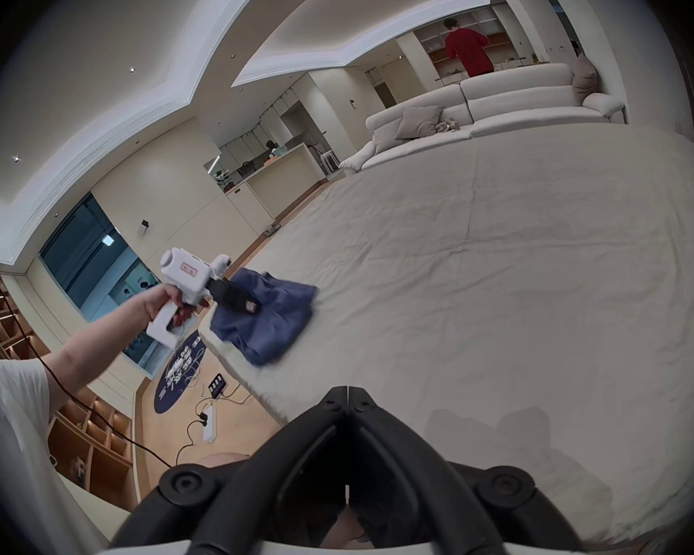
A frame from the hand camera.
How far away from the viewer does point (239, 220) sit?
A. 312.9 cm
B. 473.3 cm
A.
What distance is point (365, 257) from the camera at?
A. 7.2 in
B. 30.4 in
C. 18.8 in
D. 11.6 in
C.
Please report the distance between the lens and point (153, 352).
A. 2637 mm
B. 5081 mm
A.
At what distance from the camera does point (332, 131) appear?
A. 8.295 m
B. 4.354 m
B.
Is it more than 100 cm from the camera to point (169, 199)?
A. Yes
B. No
A.
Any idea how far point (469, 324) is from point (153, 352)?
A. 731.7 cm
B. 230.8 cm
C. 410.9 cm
C.
